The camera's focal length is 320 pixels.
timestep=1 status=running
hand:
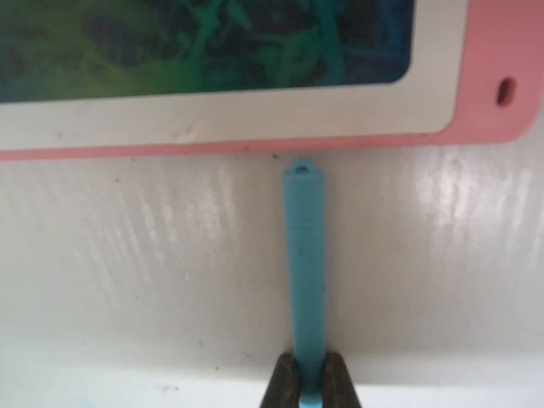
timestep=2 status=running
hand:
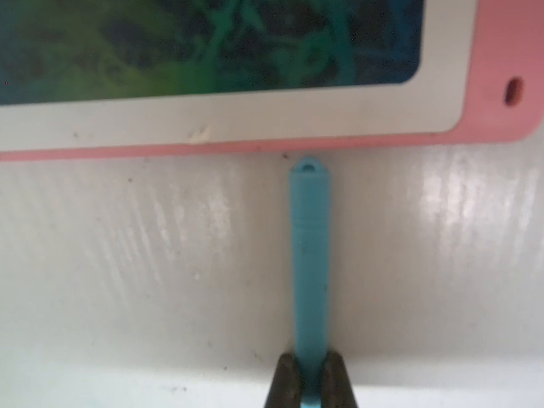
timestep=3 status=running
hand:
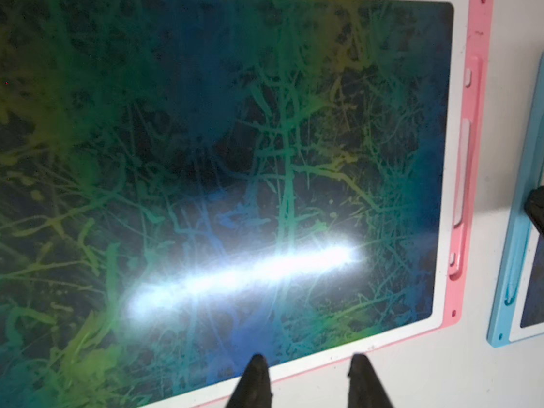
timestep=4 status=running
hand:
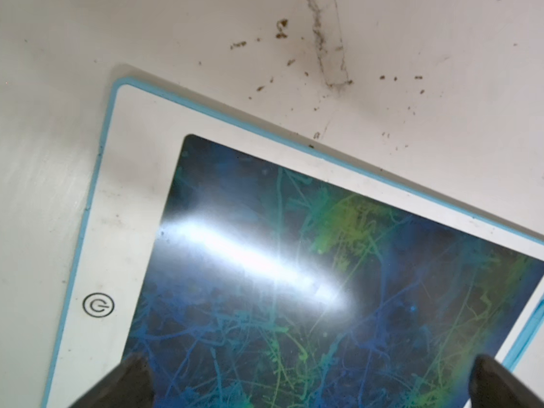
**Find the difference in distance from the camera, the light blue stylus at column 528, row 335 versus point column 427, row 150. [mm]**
56 mm

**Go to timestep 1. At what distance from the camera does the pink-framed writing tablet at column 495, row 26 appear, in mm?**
49 mm

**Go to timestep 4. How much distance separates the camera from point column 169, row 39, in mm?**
129 mm

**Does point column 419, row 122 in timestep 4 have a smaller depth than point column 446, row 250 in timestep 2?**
Nope

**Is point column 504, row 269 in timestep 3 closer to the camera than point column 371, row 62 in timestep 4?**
Nope

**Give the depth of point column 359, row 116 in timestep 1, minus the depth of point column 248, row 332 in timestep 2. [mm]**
-34 mm

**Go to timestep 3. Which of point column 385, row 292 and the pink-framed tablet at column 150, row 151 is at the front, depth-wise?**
The pink-framed tablet at column 150, row 151

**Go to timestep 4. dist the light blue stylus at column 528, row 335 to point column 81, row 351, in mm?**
276 mm

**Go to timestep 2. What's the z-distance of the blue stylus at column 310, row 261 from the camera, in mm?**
76 mm

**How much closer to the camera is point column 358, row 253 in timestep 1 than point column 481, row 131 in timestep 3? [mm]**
95 mm

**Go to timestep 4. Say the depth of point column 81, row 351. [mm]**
170 mm

